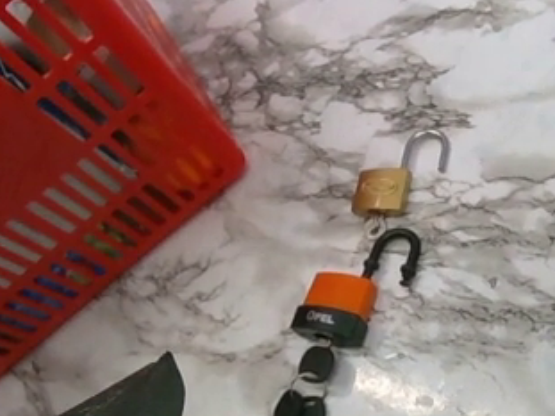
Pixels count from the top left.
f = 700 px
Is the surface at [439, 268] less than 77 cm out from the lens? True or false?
true

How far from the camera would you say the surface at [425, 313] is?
Looks like 41.3 cm.

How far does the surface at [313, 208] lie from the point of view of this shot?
It's roughly 50.5 cm from the lens.

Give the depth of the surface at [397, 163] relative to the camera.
The camera is 48.3 cm from the surface at [397, 163].

